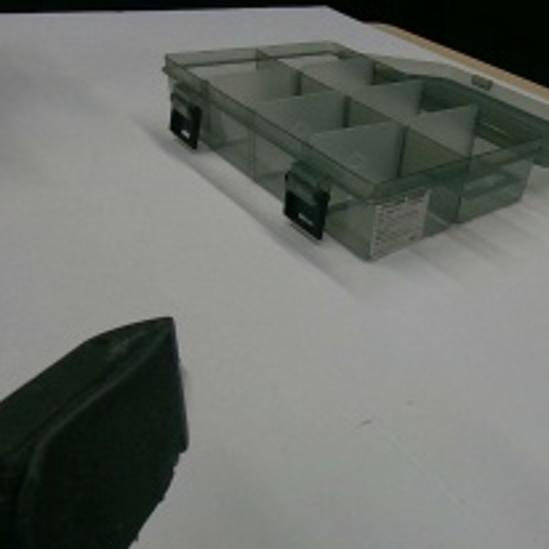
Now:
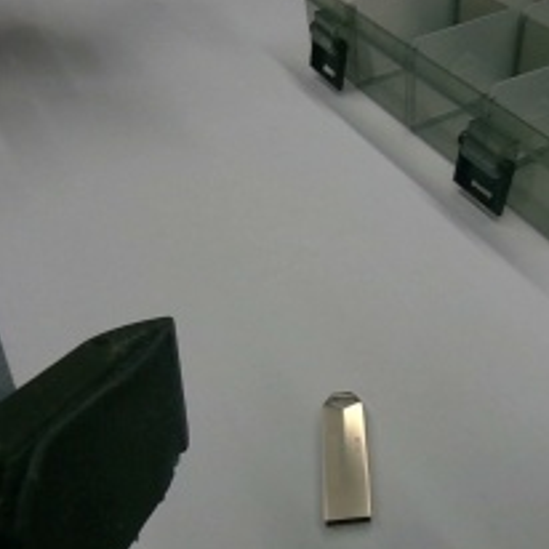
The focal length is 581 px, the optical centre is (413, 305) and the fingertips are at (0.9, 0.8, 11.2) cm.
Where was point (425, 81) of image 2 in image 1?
[262, 136]
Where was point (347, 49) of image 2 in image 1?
[201, 114]
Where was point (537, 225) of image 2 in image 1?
[351, 247]
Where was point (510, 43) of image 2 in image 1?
[338, 117]
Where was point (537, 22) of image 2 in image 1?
[358, 102]
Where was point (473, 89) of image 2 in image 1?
[296, 139]
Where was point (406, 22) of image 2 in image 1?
[251, 94]
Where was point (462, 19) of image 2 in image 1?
[298, 95]
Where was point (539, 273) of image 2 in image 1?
[349, 280]
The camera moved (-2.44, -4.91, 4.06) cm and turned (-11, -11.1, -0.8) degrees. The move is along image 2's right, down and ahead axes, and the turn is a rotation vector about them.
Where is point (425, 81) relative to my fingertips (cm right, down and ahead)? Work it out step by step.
Same point in image 1: (262, 136)
Lens distortion: small
Corrected for the turn = (262, 136) rotated by (11, 11.1, 0.8) degrees = (374, 12)
Parallax in y = 12 - 81 = -69 px
Pixels from centre = 12 - 305 = -293 px
Depth = (focal length · move down - pixels from centre · move ahead) / parallax = (581 · (-4.91) - (-293) · 4.06) / (-69) = (-2852.71 - (-1189.58)) / (-69) = -1663.13 / (-69) = 24.1 cm
Right of the camera = (x - centre x) · depth / focal length = (425 - 413) · 24.1 / 581 = 0.5 cm
Down from the camera = (y - centre y) · depth / focal length = (81 - 305) · 24.1 / 581 = -9.3 cm
Offset = (right, down, depth) - fingertips = (0.5, -9.3, 24.1) - (0.9, 0.8, 11.2) = (-0.4, -10.1, 12.9) cm
Would the fingertips close on that exact spot? no
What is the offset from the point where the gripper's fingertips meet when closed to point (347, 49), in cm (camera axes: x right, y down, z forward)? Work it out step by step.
Same point in image 1: (201, 114)
Lens distortion: small
Corrected for the turn = (201, 114) rotated by (11, 11.1, 0.8) degrees = (313, -8)
Parallax in y = -8 - 49 = -57 px
Pixels from centre = -8 - 305 = -313 px
Depth = (focal length · move down - pixels from centre · move ahead) / parallax = (581 · (-4.91) - (-313) · 4.06) / (-57) = (-2852.71 - (-1270.78)) / (-57) = -1581.93 / (-57) = 27.8 cm
Right of the camera = (x - centre x) · depth / focal length = (347 - 413) · 27.8 / 581 = -3.2 cm
Down from the camera = (y - centre y) · depth / focal length = (49 - 305) · 27.8 / 581 = -12.2 cm
Offset = (right, down, depth) - fingertips = (-3.2, -12.2, 27.8) - (0.9, 0.8, 11.2) = (-4.1, -13.0, 16.6) cm
Would the fingertips close on that exact spot? no
